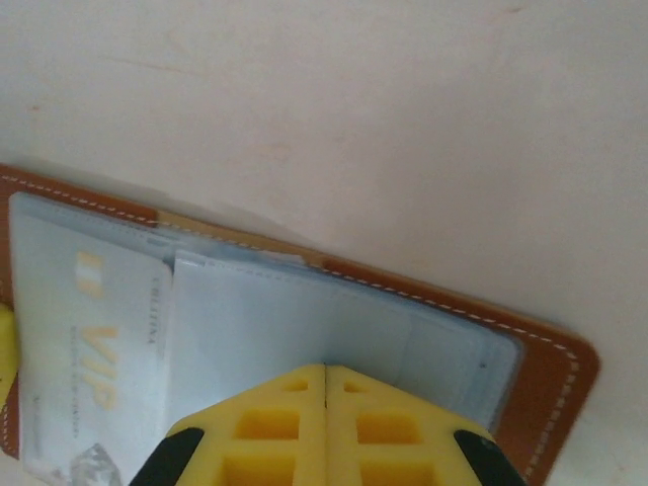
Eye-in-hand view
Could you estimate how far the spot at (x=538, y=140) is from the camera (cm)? Around 7.5cm.
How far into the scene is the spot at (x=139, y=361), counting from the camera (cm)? Around 10.9cm.
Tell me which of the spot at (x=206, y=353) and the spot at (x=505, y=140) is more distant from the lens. The spot at (x=206, y=353).
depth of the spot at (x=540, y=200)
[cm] Around 7.7cm.
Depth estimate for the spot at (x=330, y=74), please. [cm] Around 8.2cm.
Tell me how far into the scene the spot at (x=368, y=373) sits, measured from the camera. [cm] Around 9.1cm.
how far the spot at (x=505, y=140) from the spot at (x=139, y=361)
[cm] Around 10.6cm.
